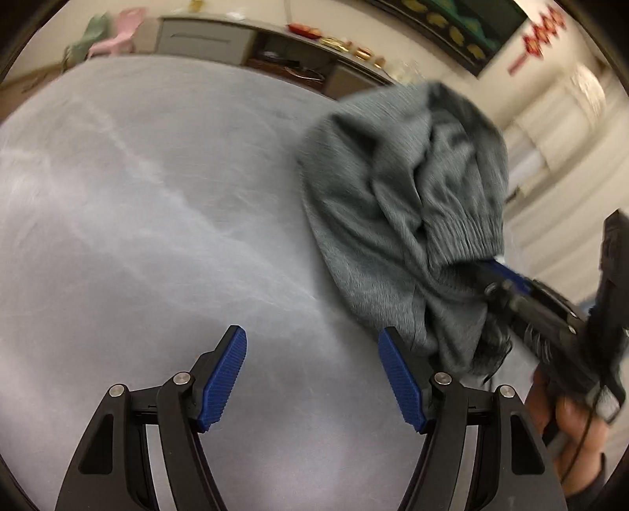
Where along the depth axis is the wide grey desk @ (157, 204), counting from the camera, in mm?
158 mm
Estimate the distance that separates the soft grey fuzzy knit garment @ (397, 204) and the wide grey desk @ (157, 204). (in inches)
7.4 in
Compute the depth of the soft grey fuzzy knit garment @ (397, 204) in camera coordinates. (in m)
0.171 m
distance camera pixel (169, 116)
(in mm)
204 mm
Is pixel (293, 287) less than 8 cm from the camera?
no
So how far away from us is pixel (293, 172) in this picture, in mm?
235 mm
